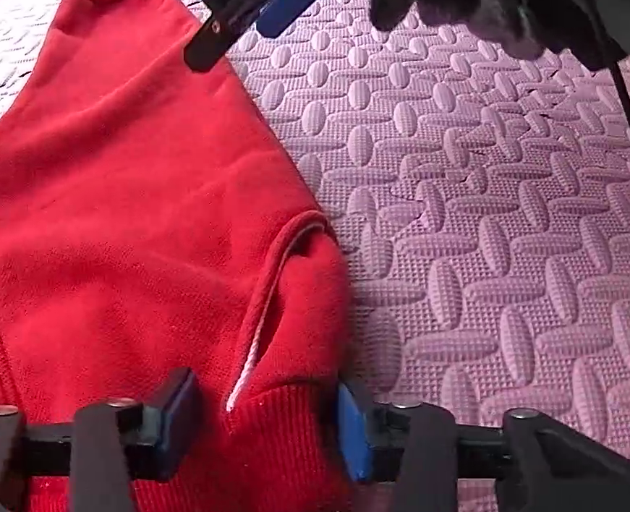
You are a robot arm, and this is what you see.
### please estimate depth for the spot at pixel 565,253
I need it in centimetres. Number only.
22.7

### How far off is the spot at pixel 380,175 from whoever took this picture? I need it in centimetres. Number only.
26.5

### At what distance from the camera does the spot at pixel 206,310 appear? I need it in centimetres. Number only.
18.3

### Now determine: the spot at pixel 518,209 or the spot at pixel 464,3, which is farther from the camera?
spot at pixel 518,209

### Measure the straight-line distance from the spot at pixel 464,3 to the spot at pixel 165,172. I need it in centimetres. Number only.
15.5

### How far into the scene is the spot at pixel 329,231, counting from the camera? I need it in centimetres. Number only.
21.7

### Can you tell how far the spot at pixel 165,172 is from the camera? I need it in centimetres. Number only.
24.8

